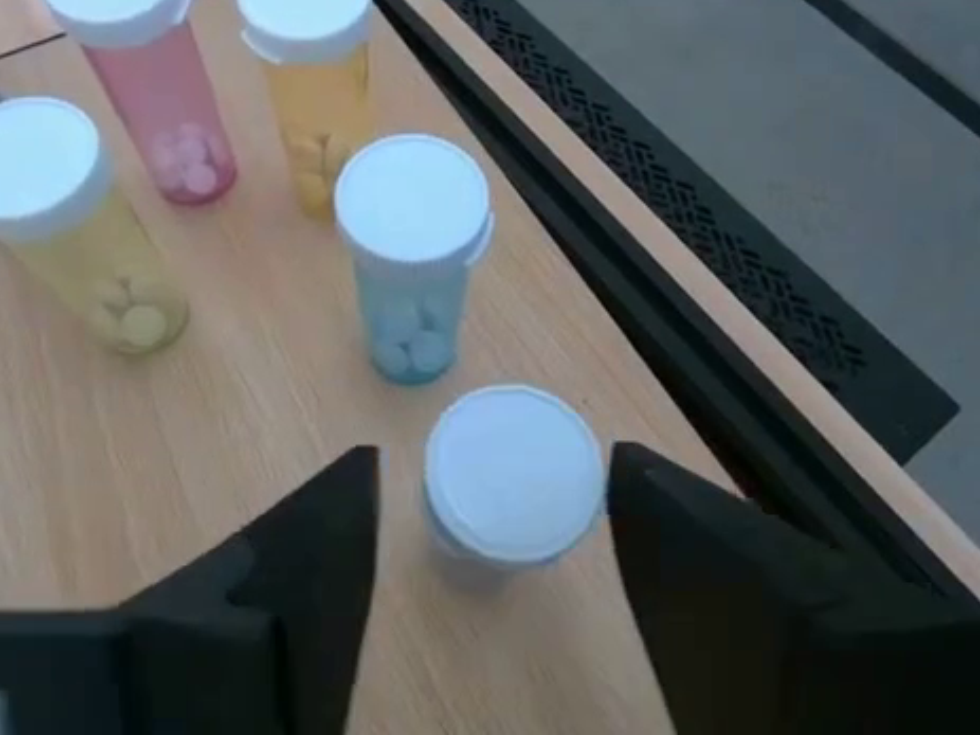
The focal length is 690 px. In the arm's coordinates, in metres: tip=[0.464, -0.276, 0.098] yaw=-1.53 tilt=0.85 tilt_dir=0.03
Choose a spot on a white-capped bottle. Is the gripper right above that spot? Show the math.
White-capped bottle: pixel (513, 477)
Spot straight below the gripper: (502, 474)
Offset right in the image ≈ 0.001 m
Offset up in the image ≈ -0.003 m
Image right, in the arm's axes = (cos(yaw), sin(yaw)) = (cos(-1.53), sin(-1.53)) = (0.041, -0.999)
Image up, in the arm's axes = (-sin(yaw), cos(yaw)) = (0.999, 0.041)
Move = offset right * image right + offset up * image up = 0.001 * (0.041, -0.999) + (-0.003) * (0.999, 0.041) = (-0.003, -0.001) m
New position = tip + move = (0.464, -0.276) + (-0.003, -0.001) = (0.461, -0.277) m
Length of the move = sqrt((-0.003)^2 + (-0.001)^2) = 0.003 m
Lined up (within 0.02 m)? 0.003 < 0.02, so yes
